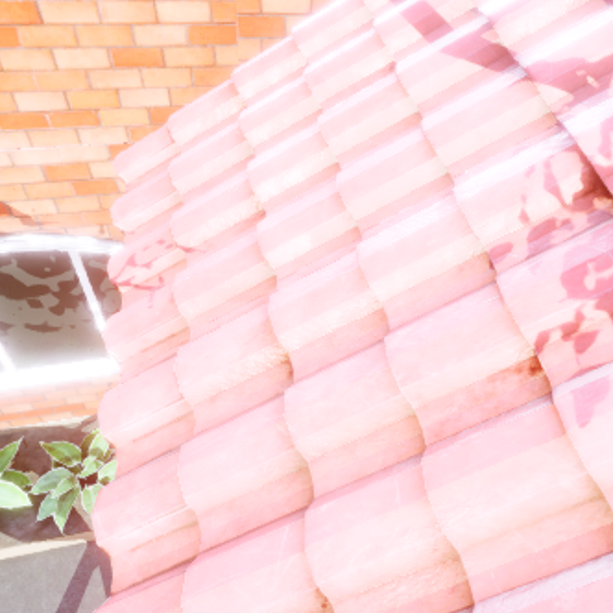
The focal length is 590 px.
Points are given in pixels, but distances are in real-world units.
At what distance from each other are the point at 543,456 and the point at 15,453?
5071mm

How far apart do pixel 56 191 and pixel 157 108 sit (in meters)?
0.84

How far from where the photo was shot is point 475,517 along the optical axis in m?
1.44

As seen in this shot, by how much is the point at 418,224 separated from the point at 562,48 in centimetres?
76

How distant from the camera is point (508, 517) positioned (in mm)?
1418

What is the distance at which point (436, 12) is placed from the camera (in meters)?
2.33

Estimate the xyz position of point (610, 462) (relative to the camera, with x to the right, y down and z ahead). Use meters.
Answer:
(0.69, 0.35, 1.30)

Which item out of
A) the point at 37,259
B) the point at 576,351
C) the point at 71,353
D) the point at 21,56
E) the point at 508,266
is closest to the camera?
the point at 576,351

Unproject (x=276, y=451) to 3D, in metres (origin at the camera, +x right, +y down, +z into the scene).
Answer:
(-0.08, 0.44, 1.89)

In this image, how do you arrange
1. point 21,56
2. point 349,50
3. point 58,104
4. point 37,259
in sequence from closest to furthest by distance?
point 349,50, point 21,56, point 58,104, point 37,259

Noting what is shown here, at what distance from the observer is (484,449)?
148 cm

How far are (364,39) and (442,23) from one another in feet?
1.15

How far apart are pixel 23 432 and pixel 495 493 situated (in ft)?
17.3

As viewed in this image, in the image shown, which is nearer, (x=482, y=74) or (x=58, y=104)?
(x=482, y=74)

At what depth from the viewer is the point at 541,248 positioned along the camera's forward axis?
5.48ft

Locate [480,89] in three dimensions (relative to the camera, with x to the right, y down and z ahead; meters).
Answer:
(0.63, -0.78, 1.99)

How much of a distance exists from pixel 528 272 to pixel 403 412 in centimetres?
54

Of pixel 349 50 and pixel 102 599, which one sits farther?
pixel 102 599

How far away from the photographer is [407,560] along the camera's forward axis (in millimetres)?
1534

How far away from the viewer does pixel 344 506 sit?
5.43ft

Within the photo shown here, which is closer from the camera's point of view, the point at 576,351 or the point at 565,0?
the point at 576,351

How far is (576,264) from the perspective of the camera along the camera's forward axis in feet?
4.94

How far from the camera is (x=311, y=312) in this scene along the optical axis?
2022mm
